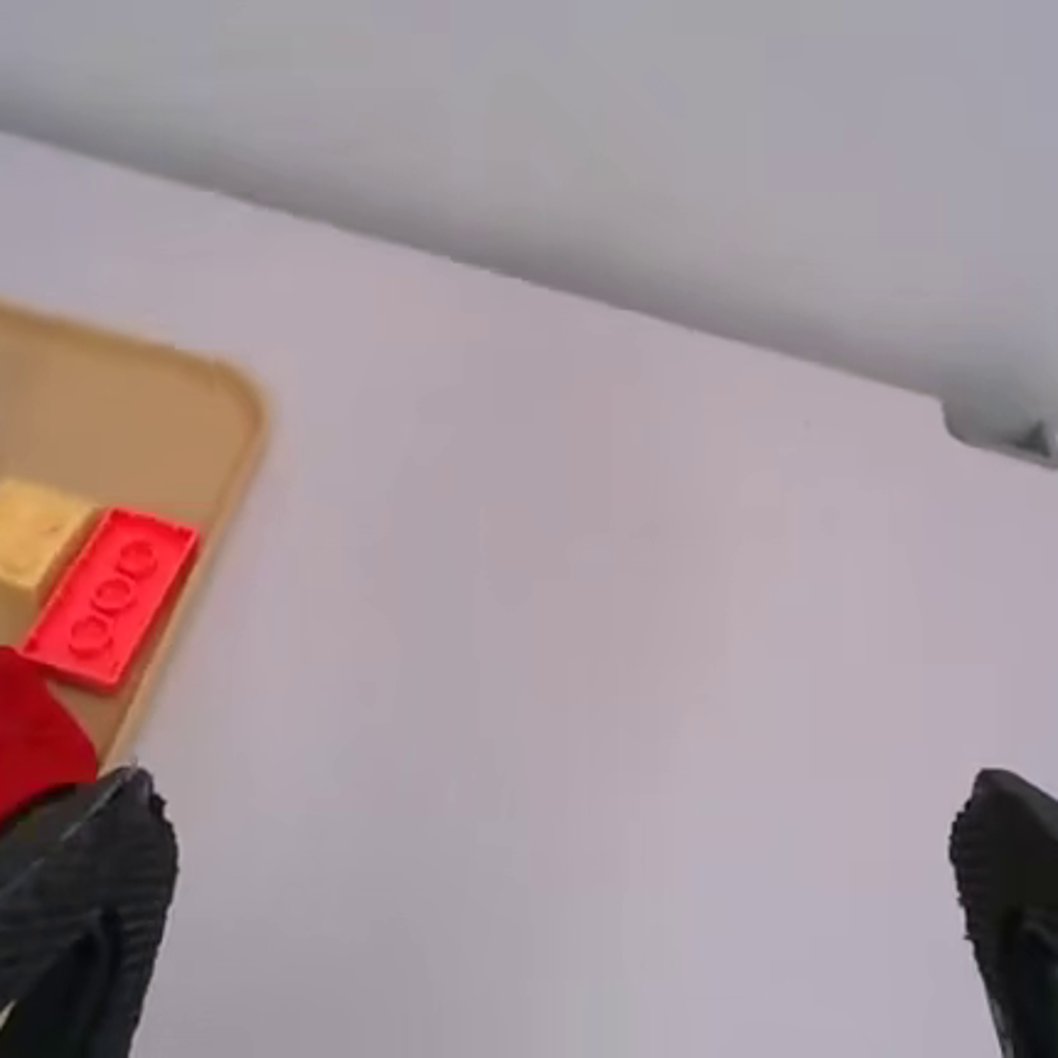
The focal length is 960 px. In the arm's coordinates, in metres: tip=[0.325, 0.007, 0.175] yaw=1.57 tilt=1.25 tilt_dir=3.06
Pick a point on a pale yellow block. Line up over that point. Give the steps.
Pale yellow block: at (25, 537)
Where the gripper would land: below the picture
Offset right in the picture ≈ -0.134 m
Offset up in the picture ≈ 0.164 m
Picture right, in the arm's axes = (cos(yaw), sin(yaw)) = (cos(1.57), sin(1.57)) = (0.001, 1.000)
Picture up, in the arm's axes = (-sin(yaw), cos(yaw)) = (-1.000, 0.001)
Move = offset right × picture right + offset up × picture up = -0.134 × (0.001, 1.000) + 0.164 × (-1.000, 0.001) = (-0.164, -0.134) m
Target = tip + move = (0.325, 0.007) + (-0.164, -0.134) = (0.161, -0.127) m
Distance to move = √((-0.164)² + (-0.134)²) = 0.212 m
Lined up already (within 0.02 m)? 0.212 ≥ 0.02, so no
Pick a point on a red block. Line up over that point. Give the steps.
Red block: at (114, 599)
Where the gripper would land: below the picture
Offset right in the picture ≈ -0.104 m
Offset up in the picture ≈ 0.153 m
Picture right, in the arm's axes = (cos(yaw), sin(yaw)) = (cos(1.57), sin(1.57)) = (0.001, 1.000)
Picture up, in the arm's axes = (-sin(yaw), cos(yaw)) = (-1.000, 0.001)
Move = offset right × picture right + offset up × picture up = -0.104 × (0.001, 1.000) + 0.153 × (-1.000, 0.001) = (-0.153, -0.104) m
Target = tip + move = (0.325, 0.007) + (-0.153, -0.104) = (0.172, -0.097) m
Distance to move = √((-0.153)² + (-0.104)²) = 0.185 m
Lined up already (within 0.02 m)? 0.185 ≥ 0.02, so no
